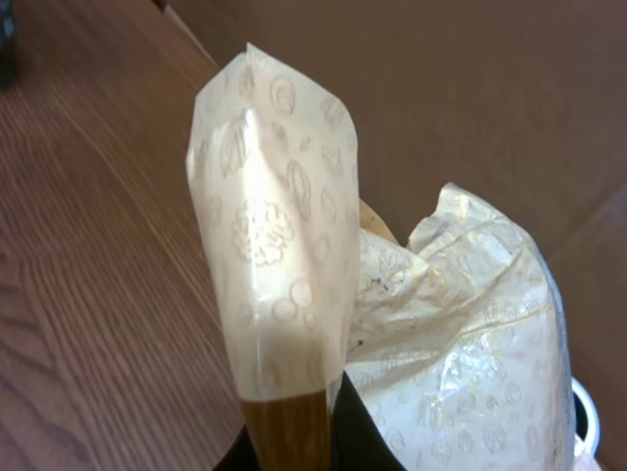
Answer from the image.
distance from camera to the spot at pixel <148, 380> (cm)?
about 25.1 centimetres

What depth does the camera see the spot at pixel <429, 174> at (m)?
about 0.317 metres

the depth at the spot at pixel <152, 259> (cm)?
about 30.6 centimetres

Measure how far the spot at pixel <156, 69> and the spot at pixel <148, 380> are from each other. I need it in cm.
about 35.2 centimetres

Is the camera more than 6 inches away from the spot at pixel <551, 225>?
yep

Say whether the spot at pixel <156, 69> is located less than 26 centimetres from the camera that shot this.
nope

